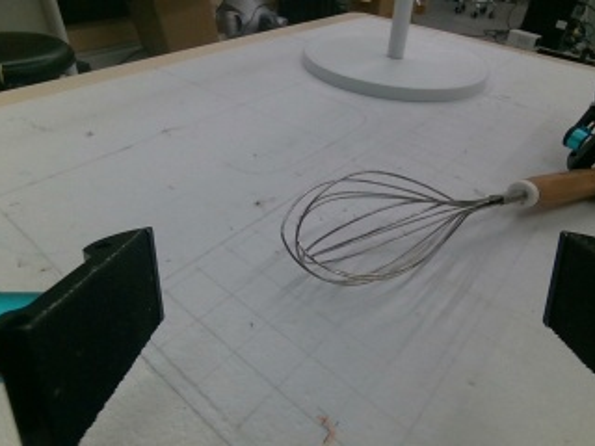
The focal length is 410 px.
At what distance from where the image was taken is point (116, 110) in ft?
1.117

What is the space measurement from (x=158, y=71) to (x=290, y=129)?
17.9 cm

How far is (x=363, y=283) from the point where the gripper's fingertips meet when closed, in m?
0.091

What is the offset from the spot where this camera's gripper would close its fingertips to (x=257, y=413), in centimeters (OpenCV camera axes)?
(-2.8, 6.2, 3.4)

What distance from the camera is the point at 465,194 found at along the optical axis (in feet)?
0.867

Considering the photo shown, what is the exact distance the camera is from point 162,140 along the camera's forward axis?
30.3 centimetres

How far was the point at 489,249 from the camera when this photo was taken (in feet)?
0.729

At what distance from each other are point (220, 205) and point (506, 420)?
179mm

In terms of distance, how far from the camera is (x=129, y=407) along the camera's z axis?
14.7 cm

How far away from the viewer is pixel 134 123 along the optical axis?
322 mm

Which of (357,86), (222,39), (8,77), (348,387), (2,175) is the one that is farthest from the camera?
(222,39)

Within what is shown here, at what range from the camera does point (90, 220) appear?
0.751ft

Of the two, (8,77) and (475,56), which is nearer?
(475,56)

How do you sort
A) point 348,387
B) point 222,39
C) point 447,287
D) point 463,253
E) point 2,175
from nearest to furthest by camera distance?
point 348,387 → point 447,287 → point 463,253 → point 2,175 → point 222,39

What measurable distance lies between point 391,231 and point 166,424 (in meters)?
0.149

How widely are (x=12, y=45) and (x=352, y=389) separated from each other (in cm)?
123.0

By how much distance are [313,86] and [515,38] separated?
111.47 inches

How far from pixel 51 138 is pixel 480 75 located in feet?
1.323

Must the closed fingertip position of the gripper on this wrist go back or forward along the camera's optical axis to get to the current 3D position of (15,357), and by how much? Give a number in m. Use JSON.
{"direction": "back", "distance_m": 0.060}

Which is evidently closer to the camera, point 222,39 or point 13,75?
point 13,75

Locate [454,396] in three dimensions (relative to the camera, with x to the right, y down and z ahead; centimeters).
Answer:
(6.1, 6.8, 15.4)

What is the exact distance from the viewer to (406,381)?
0.159 m

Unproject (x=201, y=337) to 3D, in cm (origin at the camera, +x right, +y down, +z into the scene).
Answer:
(-4.0, 4.8, 17.2)

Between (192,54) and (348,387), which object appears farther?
(192,54)

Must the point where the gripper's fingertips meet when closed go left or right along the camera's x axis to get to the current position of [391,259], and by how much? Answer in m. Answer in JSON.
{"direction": "right", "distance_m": 0.036}

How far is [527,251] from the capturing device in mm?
222

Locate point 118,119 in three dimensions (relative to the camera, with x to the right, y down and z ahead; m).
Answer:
(-0.143, -0.082, 0.327)
